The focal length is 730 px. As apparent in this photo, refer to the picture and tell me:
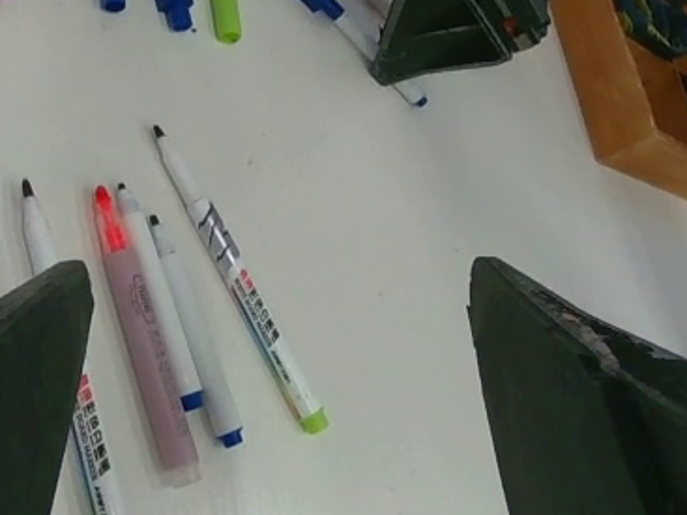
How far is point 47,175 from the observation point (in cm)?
24.6

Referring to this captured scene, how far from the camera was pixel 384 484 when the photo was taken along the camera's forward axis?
31.2 cm

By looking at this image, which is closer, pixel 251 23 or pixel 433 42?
pixel 251 23

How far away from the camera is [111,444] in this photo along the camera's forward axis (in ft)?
0.77

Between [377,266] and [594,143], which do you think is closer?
[377,266]

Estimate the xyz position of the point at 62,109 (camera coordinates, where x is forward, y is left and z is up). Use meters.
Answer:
(0.258, 0.103, 0.054)

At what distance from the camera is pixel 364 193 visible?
36.2 centimetres

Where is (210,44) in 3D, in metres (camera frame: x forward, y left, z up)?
(0.321, 0.060, 0.097)

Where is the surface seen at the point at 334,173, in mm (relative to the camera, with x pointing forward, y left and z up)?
(351, 5, 41)

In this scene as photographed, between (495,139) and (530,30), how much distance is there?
0.459 feet

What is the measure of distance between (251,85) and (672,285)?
0.40 meters

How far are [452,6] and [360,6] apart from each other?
3.12 inches

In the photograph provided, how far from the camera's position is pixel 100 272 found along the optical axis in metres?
0.25

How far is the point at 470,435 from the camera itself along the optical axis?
35.9 centimetres

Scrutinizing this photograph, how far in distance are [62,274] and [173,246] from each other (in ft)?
0.46

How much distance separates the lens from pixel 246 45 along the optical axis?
33.6 cm

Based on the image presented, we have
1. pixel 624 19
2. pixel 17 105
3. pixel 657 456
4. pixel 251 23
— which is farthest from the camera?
pixel 624 19

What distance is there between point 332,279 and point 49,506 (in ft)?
0.69

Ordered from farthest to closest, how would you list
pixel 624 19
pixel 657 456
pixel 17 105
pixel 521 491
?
1. pixel 624 19
2. pixel 17 105
3. pixel 521 491
4. pixel 657 456

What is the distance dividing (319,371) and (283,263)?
47 mm

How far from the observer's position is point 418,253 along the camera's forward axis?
0.38 metres

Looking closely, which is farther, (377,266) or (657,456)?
(377,266)

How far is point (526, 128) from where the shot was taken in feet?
1.65
